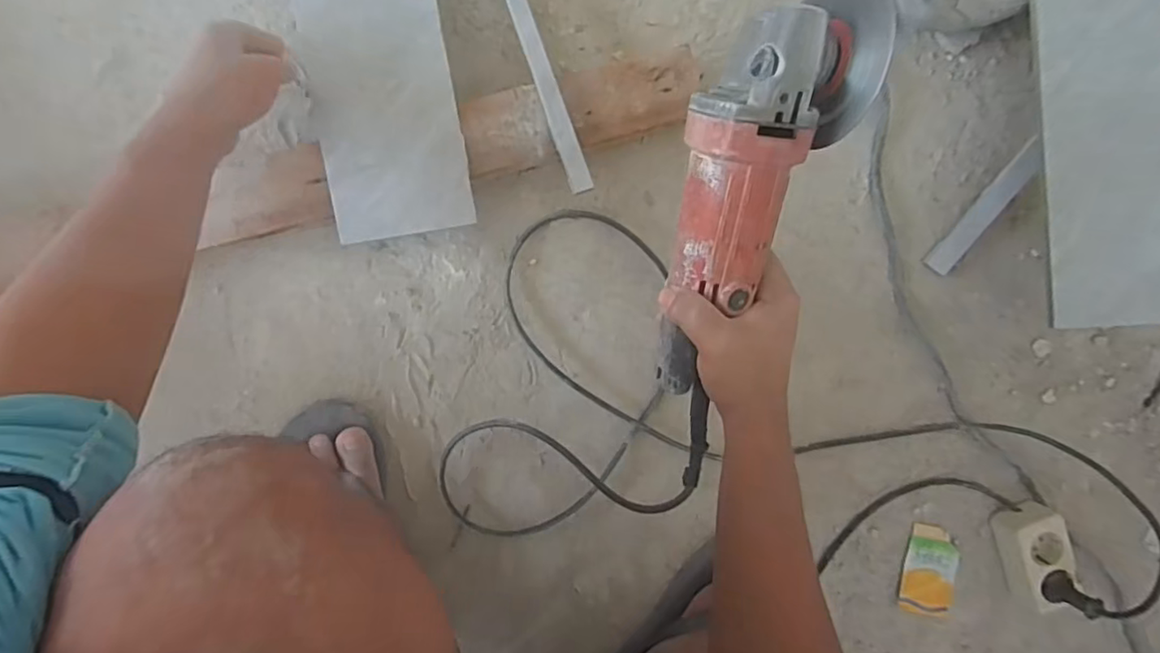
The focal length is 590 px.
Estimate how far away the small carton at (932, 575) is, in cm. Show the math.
Edges: (937, 525), (921, 614)
Physical size: about 10.1 cm
Apparent size = sqrt((937 - 921)^2 + (614 - 525)^2) = 90 px
Distance from the camera = focal length * physical size / apparent size = 590 * 10.1 / 90 = 66.2 cm
